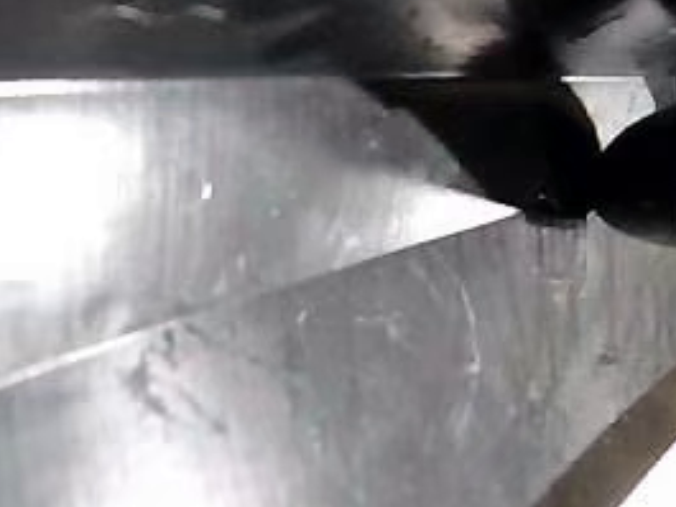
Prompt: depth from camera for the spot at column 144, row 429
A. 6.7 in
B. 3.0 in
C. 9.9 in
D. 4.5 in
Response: D

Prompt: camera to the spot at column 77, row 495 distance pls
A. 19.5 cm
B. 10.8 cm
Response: B

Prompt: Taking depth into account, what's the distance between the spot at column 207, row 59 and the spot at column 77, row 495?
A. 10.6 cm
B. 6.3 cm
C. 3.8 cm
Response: B

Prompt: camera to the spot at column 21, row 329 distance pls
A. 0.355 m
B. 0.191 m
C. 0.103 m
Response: C

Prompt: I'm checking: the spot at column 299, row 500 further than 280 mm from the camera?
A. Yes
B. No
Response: B

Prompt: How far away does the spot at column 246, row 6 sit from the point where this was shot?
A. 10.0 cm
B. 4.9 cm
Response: A

